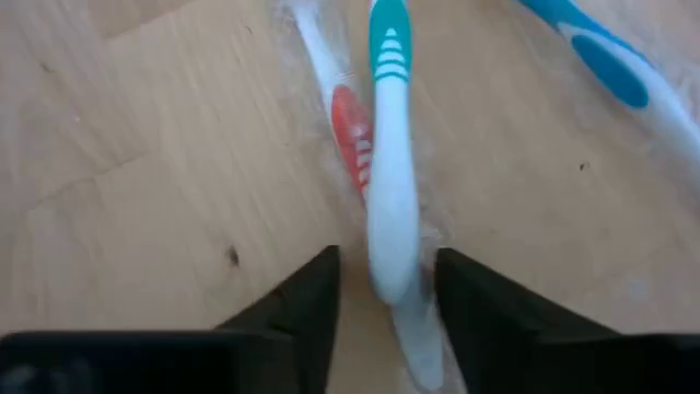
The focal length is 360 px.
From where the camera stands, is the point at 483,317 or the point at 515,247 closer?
the point at 483,317

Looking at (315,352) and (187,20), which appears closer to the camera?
(315,352)

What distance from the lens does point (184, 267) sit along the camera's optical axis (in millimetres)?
109

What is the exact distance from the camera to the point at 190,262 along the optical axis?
109 mm

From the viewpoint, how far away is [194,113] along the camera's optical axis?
119 mm

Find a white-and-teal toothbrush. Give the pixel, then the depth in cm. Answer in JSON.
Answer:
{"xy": [391, 197], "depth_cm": 9.4}

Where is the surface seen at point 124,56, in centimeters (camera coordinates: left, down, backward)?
(8.1, -5.0, -12.4)

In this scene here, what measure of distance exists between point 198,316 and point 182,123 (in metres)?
0.06

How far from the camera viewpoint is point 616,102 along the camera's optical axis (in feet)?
0.38

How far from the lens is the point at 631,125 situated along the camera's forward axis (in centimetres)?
11.4

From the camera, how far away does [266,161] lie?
11.5 cm

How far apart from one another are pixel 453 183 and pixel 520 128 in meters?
0.03

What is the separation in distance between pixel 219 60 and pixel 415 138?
7.3 centimetres

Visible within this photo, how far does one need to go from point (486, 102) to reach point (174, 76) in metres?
0.11

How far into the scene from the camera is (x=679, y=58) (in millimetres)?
118

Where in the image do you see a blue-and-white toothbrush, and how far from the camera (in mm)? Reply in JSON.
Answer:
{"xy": [596, 59], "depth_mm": 114}

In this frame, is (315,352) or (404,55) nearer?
(315,352)

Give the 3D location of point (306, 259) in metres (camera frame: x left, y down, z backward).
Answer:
(0.014, 0.019, -0.109)

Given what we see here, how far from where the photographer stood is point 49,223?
0.370ft
